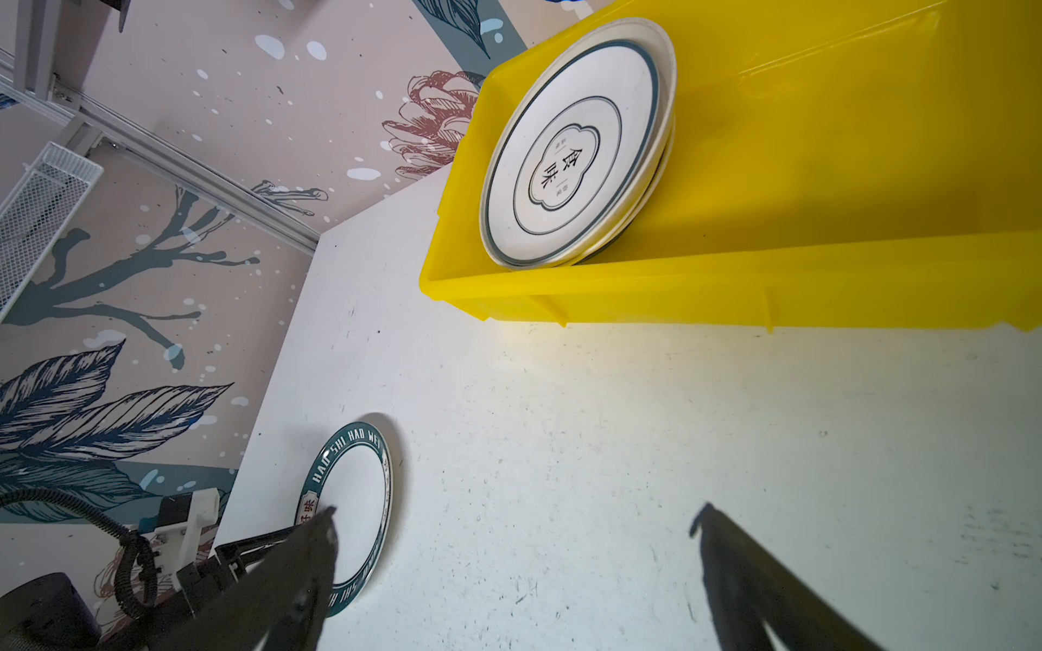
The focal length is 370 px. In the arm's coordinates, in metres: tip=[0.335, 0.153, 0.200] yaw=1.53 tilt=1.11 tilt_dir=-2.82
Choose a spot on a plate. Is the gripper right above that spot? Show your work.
Plate: at (349, 482)
Going straight down, the gripper lands at: (694, 536)
Gap right in the picture: about -0.378 m
Gap up in the picture: about 0.061 m
Picture right, in the arm's axes = (cos(yaw), sin(yaw)) = (cos(1.53), sin(1.53)) = (0.041, 0.999)
Picture up, in the arm's axes = (-sin(yaw), cos(yaw)) = (-0.999, 0.041)
Move = gap right * picture right + gap up * picture up = -0.378 * (0.041, 0.999) + 0.061 * (-0.999, 0.041) = (-0.076, -0.375) m
New position = tip + move = (0.335, 0.153) + (-0.076, -0.375) = (0.259, -0.222) m
Length of the move = sqrt((-0.076)^2 + (-0.375)^2) = 0.383 m
Lined up (within 0.02 m)? 0.383 >= 0.02, so no
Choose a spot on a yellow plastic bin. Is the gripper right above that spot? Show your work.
Yellow plastic bin: at (844, 202)
Going straight down, the gripper lands at: (694, 536)
Gap right in the picture: about 0.137 m
Gap up in the picture: about 0.175 m
Picture right, in the arm's axes = (cos(yaw), sin(yaw)) = (cos(1.53), sin(1.53)) = (0.041, 0.999)
Picture up, in the arm's axes = (-sin(yaw), cos(yaw)) = (-0.999, 0.041)
Move = gap right * picture right + gap up * picture up = 0.137 * (0.041, 0.999) + 0.175 * (-0.999, 0.041) = (-0.169, 0.144) m
New position = tip + move = (0.335, 0.153) + (-0.169, 0.144) = (0.166, 0.297) m
Length of the move = sqrt((-0.169)^2 + 0.144^2) = 0.222 m
Lined up (within 0.02 m)? 0.222 >= 0.02, so no
